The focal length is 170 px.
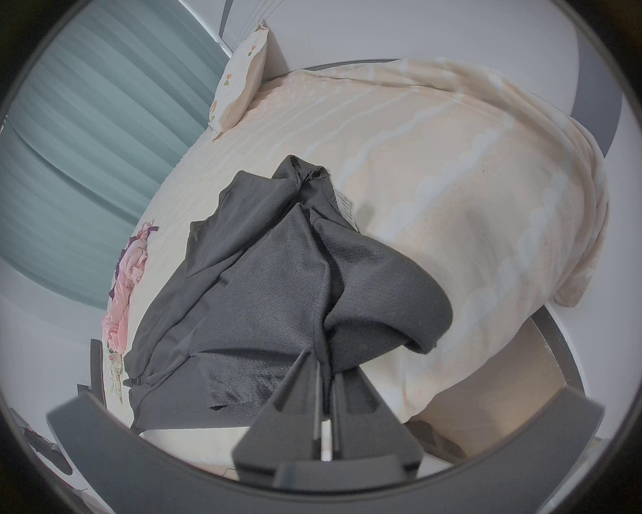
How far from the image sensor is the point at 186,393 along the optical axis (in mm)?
133

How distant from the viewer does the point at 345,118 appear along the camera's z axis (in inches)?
8.03

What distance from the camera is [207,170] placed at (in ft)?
1.186

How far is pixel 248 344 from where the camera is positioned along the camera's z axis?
0.391 feet

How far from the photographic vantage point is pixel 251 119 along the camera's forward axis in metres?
0.398

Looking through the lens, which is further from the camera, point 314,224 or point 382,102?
point 382,102

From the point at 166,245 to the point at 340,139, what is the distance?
0.418m

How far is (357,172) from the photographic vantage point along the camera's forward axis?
0.483ft

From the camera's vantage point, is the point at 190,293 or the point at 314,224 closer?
the point at 314,224

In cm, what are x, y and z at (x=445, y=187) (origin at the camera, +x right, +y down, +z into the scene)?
(9.2, -5.0, 10.4)

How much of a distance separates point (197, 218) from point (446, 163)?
36.8 cm

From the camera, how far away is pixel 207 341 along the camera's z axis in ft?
0.452

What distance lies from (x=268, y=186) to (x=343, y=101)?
0.735 feet

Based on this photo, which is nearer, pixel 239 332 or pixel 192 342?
pixel 239 332

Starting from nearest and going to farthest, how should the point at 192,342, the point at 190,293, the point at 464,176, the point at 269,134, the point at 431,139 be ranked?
the point at 464,176 → the point at 431,139 → the point at 192,342 → the point at 190,293 → the point at 269,134

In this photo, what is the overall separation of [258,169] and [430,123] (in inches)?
9.08

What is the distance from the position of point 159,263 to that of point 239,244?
321 millimetres

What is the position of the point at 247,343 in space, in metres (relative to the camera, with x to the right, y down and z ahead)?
(-0.056, 0.067, 0.120)

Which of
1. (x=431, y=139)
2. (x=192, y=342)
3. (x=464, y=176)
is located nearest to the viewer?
(x=464, y=176)

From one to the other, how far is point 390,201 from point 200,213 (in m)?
0.318

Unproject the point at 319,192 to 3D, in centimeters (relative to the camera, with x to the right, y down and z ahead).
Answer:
(-0.1, -5.9, 15.2)

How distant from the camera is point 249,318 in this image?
0.411 feet

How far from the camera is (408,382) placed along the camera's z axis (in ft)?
0.259
